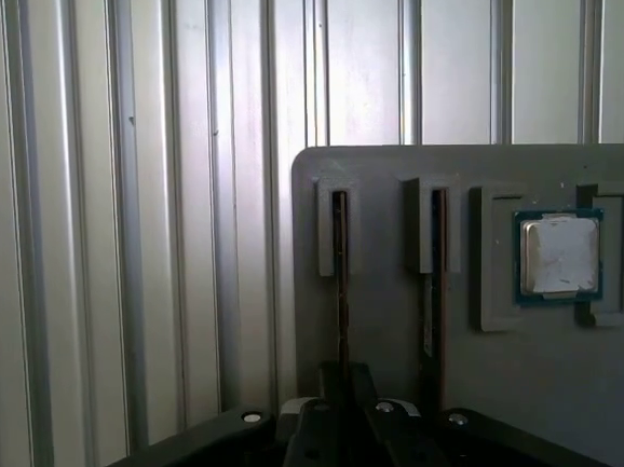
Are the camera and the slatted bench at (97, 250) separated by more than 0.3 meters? No
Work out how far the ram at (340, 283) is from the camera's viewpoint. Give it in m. 0.166 meters
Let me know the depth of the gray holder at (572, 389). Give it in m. 0.178 meters
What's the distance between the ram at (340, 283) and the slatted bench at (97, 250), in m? 0.101 meters
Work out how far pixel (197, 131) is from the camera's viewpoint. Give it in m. 0.176 meters
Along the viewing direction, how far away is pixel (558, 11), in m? 0.180 meters
